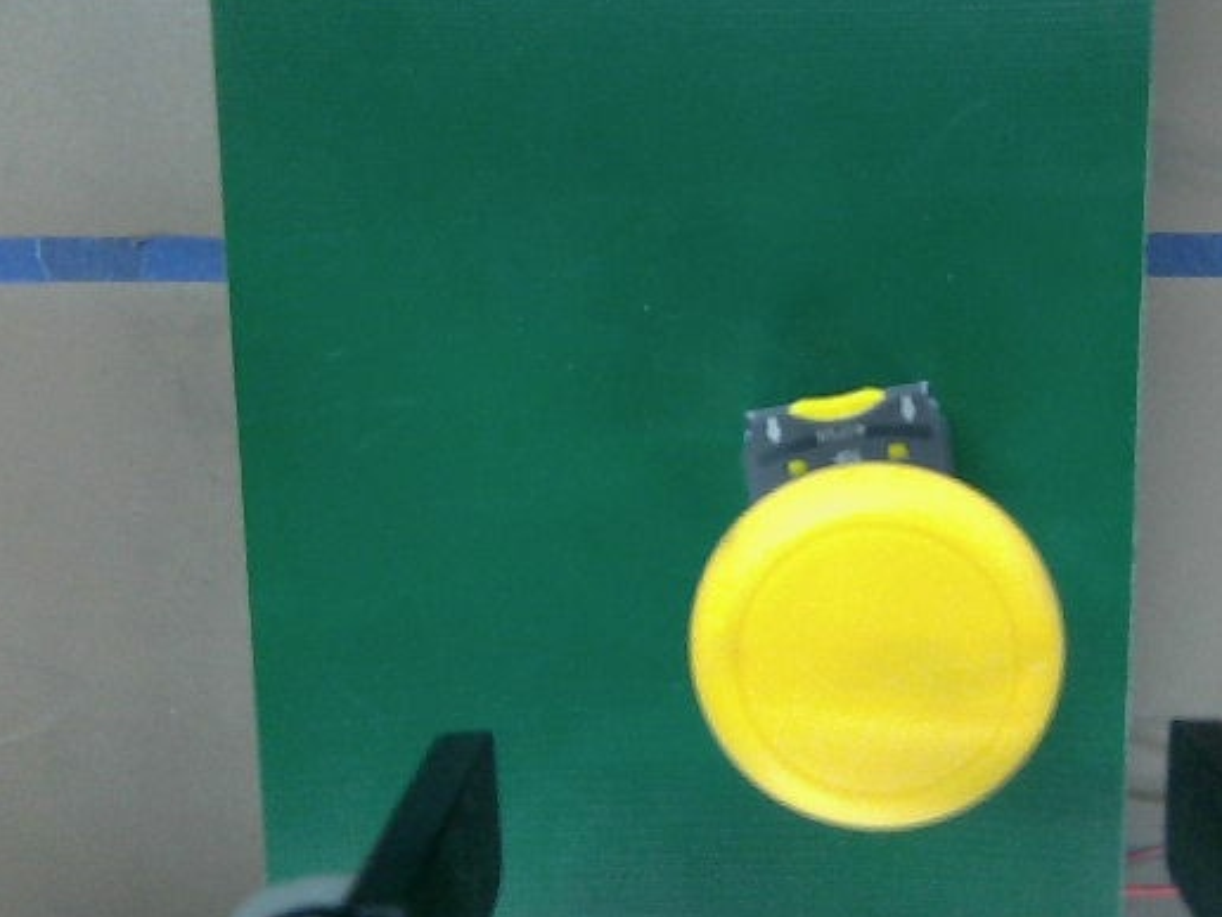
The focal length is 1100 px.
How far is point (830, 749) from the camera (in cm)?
14.1
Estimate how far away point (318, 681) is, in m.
0.185
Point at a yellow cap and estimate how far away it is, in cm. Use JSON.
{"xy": [877, 636], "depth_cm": 14.0}
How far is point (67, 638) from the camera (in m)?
0.260
